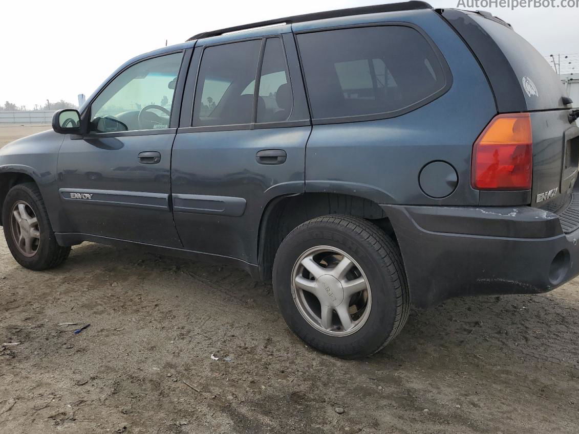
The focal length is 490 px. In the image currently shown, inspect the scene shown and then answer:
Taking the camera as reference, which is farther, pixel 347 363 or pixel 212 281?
pixel 212 281

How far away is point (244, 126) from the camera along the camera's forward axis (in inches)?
117

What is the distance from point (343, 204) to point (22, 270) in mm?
3194

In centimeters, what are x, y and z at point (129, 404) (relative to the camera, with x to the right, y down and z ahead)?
(-75, 88, 233)

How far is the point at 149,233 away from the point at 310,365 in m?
1.59

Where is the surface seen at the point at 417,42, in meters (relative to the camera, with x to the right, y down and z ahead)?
(0.64, -0.88, 2.42)

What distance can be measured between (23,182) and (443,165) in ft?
12.4

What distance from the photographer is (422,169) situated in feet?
7.55

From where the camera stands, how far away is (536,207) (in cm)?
226

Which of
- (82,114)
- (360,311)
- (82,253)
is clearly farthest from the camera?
(82,253)

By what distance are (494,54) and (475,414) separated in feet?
5.43

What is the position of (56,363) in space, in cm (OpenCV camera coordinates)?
(-129, 81, 274)

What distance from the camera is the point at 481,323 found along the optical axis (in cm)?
319

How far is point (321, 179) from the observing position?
2600 mm

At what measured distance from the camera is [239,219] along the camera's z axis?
3.00 metres

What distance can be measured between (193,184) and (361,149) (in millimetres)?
1209

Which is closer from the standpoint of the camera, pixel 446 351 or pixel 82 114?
pixel 446 351

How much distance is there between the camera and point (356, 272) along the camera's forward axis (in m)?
2.62

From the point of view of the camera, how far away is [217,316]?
3.33 meters

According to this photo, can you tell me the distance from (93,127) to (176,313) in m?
1.63

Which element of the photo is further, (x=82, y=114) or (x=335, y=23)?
(x=82, y=114)

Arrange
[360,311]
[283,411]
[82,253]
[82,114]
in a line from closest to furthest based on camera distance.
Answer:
[283,411] → [360,311] → [82,114] → [82,253]

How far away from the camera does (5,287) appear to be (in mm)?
3992
